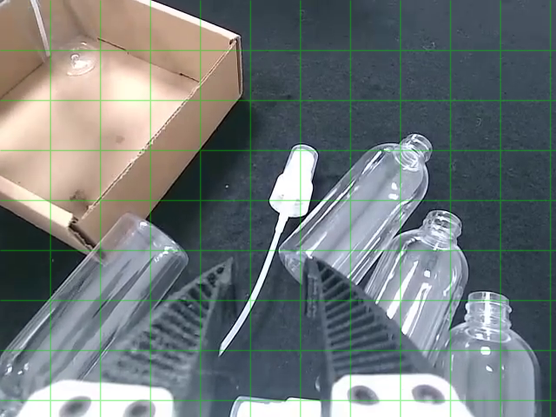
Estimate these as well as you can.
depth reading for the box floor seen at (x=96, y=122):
260 mm
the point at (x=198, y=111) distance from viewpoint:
226 mm
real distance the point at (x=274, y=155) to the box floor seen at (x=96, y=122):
120 mm
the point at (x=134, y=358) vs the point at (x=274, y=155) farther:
the point at (x=274, y=155)
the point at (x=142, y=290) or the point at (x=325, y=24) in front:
the point at (x=142, y=290)
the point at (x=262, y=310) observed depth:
205 mm
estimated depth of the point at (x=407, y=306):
177 mm
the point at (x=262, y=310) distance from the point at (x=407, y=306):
72 mm
